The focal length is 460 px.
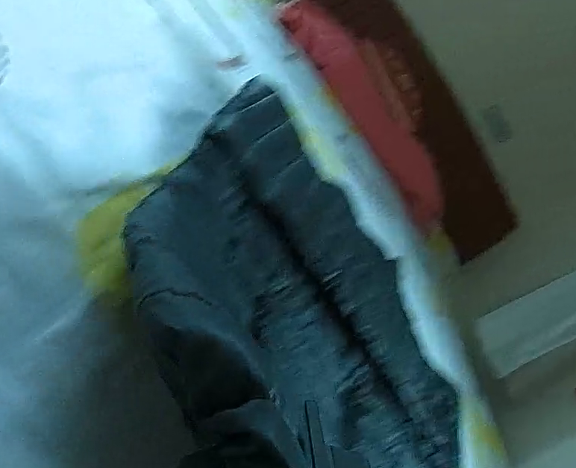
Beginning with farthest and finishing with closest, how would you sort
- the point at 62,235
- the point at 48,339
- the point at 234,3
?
the point at 234,3 > the point at 62,235 > the point at 48,339

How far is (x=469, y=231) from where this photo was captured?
1.882 meters

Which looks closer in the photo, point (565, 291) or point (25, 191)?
point (25, 191)

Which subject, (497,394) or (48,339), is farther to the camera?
(497,394)

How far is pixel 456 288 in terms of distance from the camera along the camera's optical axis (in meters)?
1.578

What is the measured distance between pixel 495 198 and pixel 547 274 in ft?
1.351

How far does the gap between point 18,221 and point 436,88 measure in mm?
1771

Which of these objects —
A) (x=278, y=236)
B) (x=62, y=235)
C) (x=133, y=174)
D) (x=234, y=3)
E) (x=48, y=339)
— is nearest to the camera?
(x=48, y=339)

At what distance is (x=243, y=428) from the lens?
0.094 metres

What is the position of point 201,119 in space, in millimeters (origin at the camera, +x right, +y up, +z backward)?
(-85, 115, -444)

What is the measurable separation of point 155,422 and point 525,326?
3.375 feet

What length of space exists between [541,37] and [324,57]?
1.046 metres

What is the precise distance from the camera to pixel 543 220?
1.831 metres

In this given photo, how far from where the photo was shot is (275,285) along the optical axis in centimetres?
34.9

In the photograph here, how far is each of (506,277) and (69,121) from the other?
1.784m

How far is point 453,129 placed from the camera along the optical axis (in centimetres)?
175.8

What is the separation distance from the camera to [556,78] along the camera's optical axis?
165.2cm

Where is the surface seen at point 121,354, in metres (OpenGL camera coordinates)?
(-0.084, -0.059, -0.216)

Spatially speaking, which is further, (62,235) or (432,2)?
(432,2)

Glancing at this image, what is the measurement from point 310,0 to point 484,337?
1256 millimetres

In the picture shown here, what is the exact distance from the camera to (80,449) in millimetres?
167

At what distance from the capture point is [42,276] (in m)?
0.198

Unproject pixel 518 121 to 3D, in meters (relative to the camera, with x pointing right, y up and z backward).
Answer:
(0.970, 0.510, -1.759)
